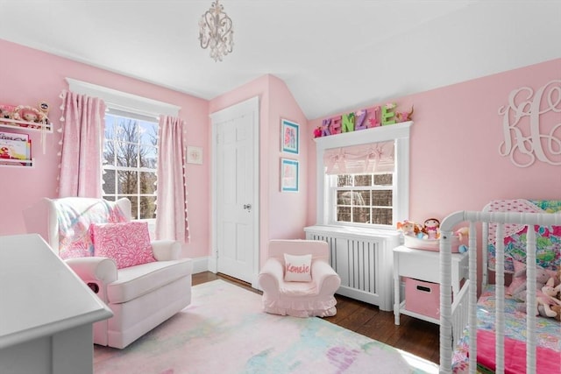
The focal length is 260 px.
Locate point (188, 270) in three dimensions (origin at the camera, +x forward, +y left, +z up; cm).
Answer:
(244, 85, -77)

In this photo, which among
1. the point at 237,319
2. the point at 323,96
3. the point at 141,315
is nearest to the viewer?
the point at 141,315

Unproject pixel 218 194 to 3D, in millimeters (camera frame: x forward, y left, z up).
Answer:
(3758, 879, -100)

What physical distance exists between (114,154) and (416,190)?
3.40m

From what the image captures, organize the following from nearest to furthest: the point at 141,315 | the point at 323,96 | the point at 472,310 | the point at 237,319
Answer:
the point at 472,310
the point at 141,315
the point at 237,319
the point at 323,96

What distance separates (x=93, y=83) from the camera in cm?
285

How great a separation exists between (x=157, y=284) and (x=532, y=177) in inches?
121

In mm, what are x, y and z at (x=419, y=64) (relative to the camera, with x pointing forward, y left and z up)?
(2471, -1300, 1148)

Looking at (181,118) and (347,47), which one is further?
(181,118)

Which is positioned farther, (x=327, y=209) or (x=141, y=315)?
(x=327, y=209)

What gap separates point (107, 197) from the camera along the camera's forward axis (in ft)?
10.0

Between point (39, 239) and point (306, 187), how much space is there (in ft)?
9.23

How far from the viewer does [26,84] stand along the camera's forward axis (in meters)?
2.46

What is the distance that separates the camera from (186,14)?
2.06 m

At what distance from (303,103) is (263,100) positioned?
600 mm

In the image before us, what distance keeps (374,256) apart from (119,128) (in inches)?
128

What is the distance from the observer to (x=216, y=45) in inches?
59.1

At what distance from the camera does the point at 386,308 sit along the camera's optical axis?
2.55 meters

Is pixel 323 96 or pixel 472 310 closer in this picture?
pixel 472 310

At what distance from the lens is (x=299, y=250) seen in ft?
9.07

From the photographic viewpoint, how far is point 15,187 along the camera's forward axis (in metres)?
2.41

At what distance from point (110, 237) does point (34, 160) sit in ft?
3.71

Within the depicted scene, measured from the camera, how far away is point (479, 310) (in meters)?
1.49
